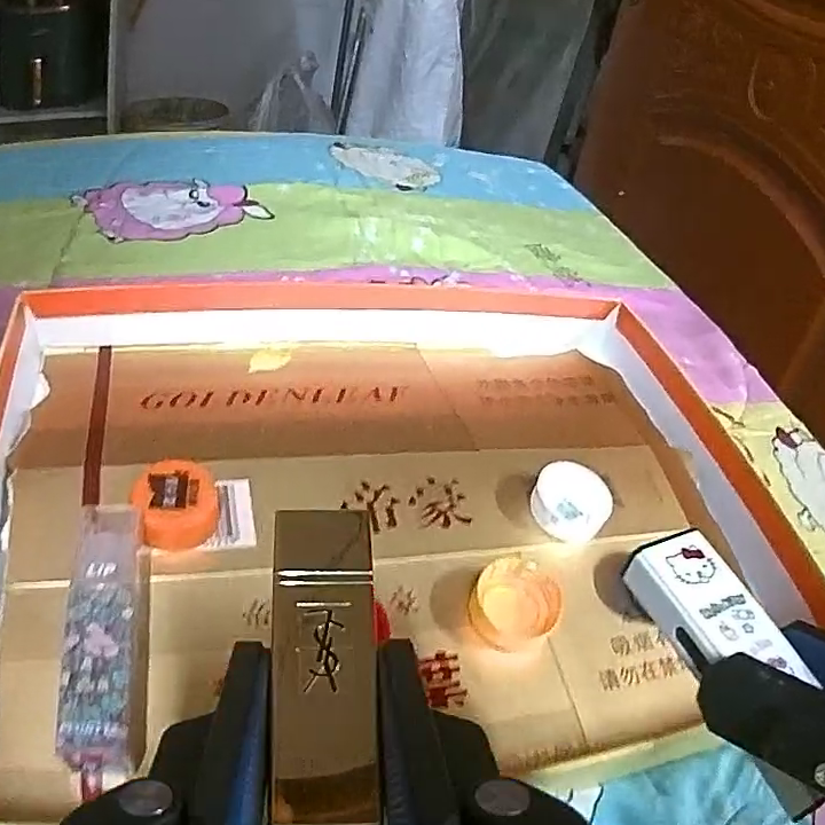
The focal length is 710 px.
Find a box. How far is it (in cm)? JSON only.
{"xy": [699, 411], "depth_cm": 28.8}
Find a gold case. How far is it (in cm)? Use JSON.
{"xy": [324, 652], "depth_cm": 11.5}
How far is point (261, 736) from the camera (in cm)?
10.3
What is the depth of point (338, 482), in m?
0.256
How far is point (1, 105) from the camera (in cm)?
139.3
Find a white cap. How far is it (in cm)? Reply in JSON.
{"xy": [572, 496], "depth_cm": 25.1}
